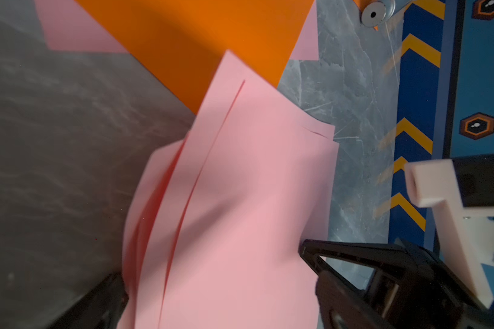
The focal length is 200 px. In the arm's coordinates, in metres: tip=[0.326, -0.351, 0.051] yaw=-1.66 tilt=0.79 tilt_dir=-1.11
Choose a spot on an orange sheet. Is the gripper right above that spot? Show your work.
Orange sheet: at (178, 30)
Spot straight below the gripper: (188, 258)
Gap right in the picture ≈ -0.003 m
Gap up in the picture ≈ 0.116 m
Picture right, in the arm's axes = (cos(yaw), sin(yaw)) = (cos(-1.66), sin(-1.66)) = (-0.089, -0.996)
Picture up, in the arm's axes = (-sin(yaw), cos(yaw)) = (0.996, -0.089)
Move = gap right × picture right + gap up × picture up = -0.003 × (-0.089, -0.996) + 0.116 × (0.996, -0.089) = (0.116, -0.007) m
New position = tip + move = (0.326, -0.351) + (0.116, -0.007) = (0.442, -0.358) m
Distance to move = √(0.116² + (-0.007)²) = 0.116 m
Lined up (within 0.02 m)? 0.116 ≥ 0.02, so no
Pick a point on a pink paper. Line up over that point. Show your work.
Pink paper: at (305, 52)
Spot straight below the gripper: (188, 258)
Gap right in the picture ≈ 0.121 m
Gap up in the picture ≈ 0.139 m
Picture right, in the arm's axes = (cos(yaw), sin(yaw)) = (cos(-1.66), sin(-1.66)) = (-0.089, -0.996)
Picture up, in the arm's axes = (-sin(yaw), cos(yaw)) = (0.996, -0.089)
Move = gap right × picture right + gap up × picture up = 0.121 × (-0.089, -0.996) + 0.139 × (0.996, -0.089) = (0.128, -0.133) m
New position = tip + move = (0.326, -0.351) + (0.128, -0.133) = (0.454, -0.484) m
Distance to move = √(0.128² + (-0.133)²) = 0.185 m
Lined up before the move (within 0.02 m)? 0.185 ≥ 0.02, so no
